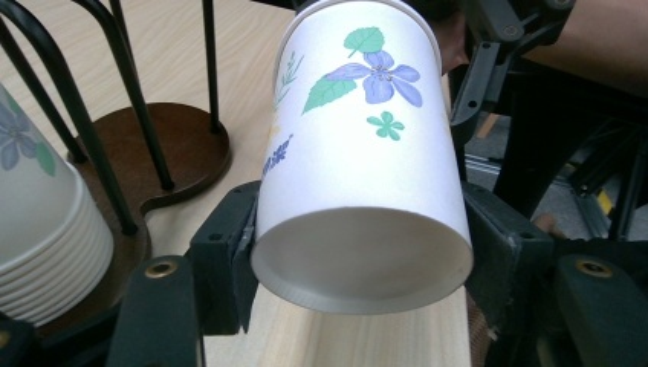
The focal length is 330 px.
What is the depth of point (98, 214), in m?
0.166
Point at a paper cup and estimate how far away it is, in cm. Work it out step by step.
Location: (362, 250)
Endpoints: (266, 156), (454, 156)
Size in the image = 454 − 266 = 188 px
Real size ≈ 4.2 cm
Depth = focal length × real size / size in the image = 330 × 4.2 / 188 = 7.4 cm
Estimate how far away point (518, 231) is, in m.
0.064
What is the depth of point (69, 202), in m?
0.139
